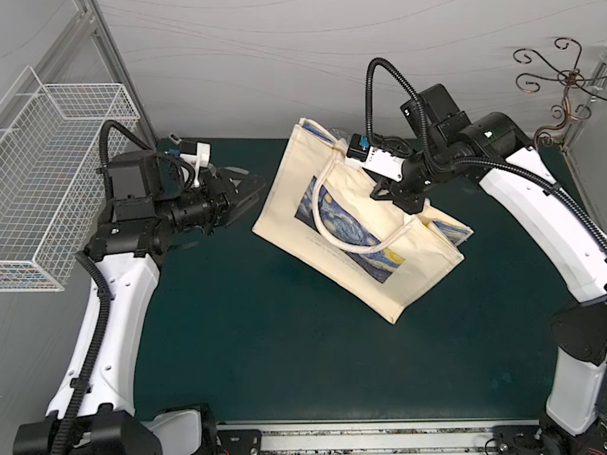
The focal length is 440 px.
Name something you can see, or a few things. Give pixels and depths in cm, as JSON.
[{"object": "copper jewelry stand black base", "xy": [574, 77], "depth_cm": 91.0}]
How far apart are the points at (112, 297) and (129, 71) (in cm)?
79.3
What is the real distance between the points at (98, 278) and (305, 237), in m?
0.475
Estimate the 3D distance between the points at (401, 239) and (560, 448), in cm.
38.4
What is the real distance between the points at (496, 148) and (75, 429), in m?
0.520
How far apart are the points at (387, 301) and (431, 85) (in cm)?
49.7
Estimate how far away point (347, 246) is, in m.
0.812
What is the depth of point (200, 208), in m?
0.648
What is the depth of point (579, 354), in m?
0.519
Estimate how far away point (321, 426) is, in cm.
78.9
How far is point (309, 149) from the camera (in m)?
0.780
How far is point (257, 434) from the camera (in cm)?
76.4
